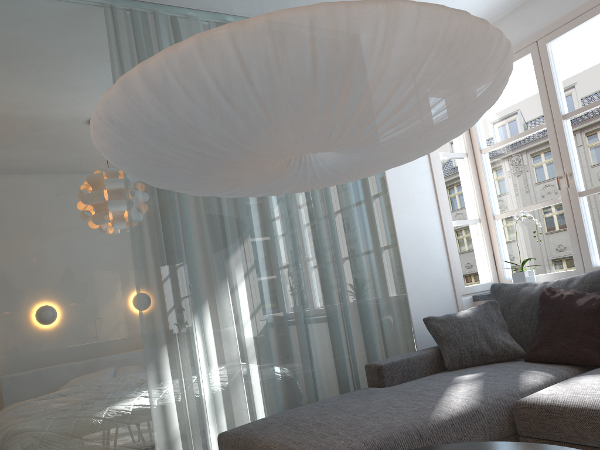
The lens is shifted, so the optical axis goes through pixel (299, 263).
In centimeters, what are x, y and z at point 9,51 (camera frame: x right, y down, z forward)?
(-142, -104, 253)

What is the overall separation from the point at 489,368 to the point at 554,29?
2.31 meters

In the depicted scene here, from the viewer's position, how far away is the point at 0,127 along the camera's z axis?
2.46 m

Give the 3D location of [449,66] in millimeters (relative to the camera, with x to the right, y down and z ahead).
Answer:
(402, -532, 1396)

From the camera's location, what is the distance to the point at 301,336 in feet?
10.2

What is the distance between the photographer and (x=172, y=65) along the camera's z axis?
1273 millimetres

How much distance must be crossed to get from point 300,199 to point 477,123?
20.8 meters

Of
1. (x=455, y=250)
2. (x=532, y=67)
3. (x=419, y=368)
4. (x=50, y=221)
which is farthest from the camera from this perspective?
(x=532, y=67)

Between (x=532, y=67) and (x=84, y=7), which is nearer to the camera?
(x=84, y=7)

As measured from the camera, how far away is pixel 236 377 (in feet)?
9.40

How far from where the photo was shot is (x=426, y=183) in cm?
381

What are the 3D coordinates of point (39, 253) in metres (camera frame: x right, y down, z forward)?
(-1.24, -0.05, 2.47)

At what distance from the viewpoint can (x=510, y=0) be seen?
3.59 meters

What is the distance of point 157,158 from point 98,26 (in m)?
1.60

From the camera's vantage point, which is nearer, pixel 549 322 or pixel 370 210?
pixel 549 322

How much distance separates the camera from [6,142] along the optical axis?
2.47 meters

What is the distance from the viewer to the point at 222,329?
2866mm

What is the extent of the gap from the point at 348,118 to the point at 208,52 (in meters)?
0.43

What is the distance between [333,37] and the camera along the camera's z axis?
1215 millimetres

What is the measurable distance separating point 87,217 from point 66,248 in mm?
191

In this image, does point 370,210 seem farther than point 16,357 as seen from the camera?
Yes

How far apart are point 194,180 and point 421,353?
187 cm

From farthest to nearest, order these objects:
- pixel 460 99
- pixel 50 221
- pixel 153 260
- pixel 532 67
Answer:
pixel 532 67
pixel 153 260
pixel 50 221
pixel 460 99
